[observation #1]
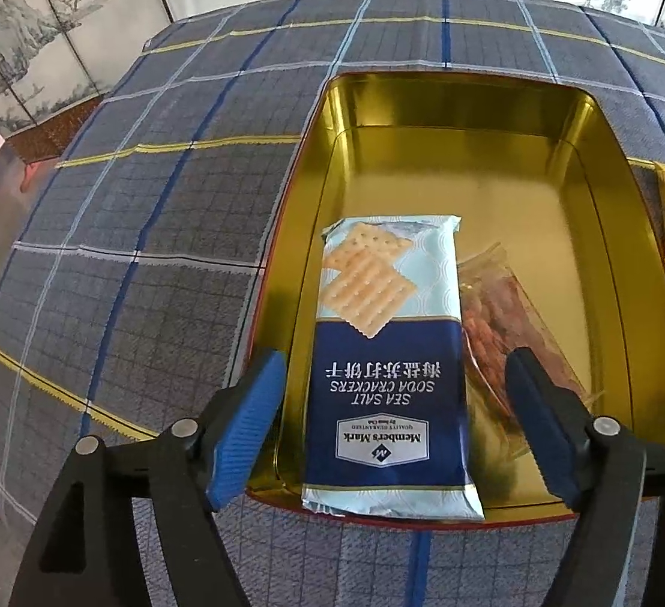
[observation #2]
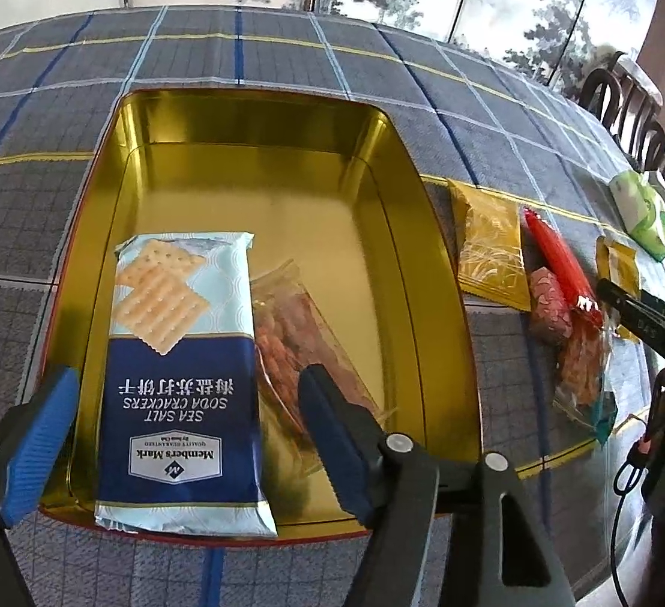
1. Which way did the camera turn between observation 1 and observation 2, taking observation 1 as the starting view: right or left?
right
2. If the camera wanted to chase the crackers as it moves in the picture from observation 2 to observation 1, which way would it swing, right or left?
right
